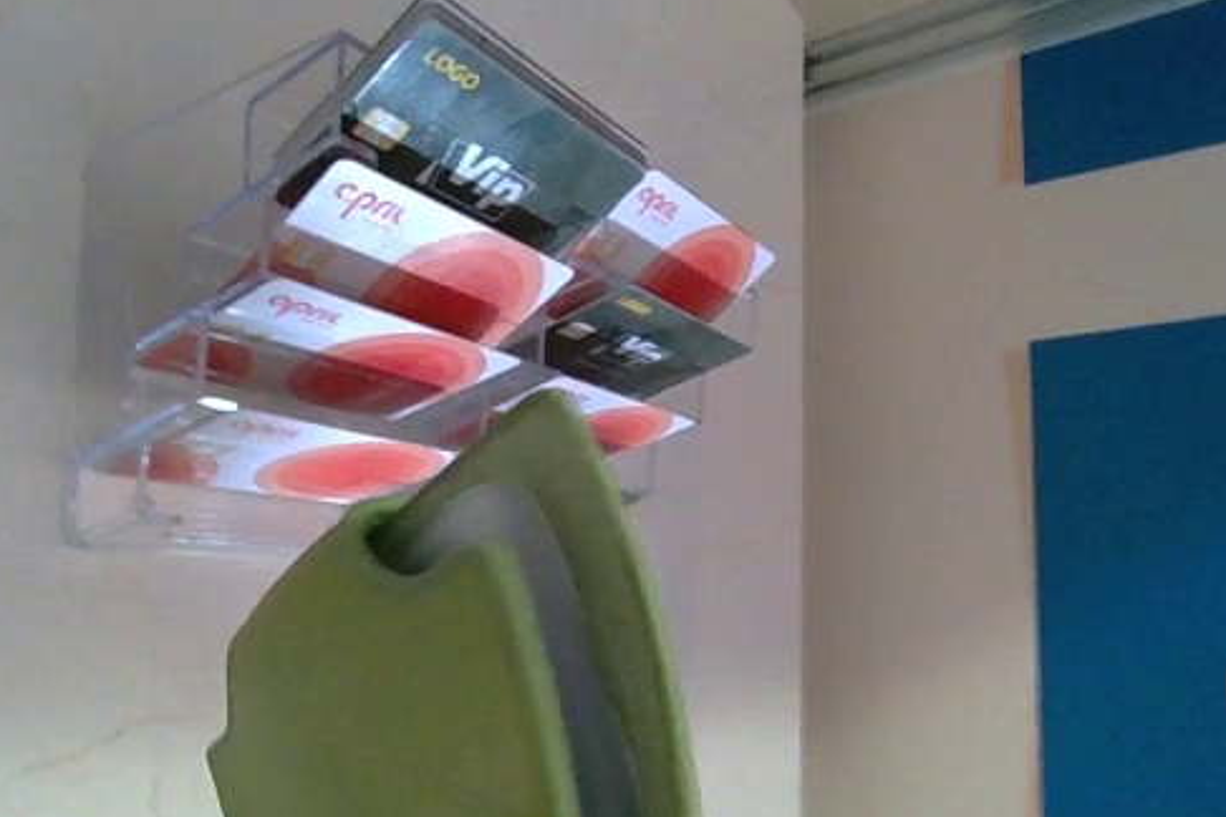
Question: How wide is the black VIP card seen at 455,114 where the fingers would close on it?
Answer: 3.8 cm, roughly.

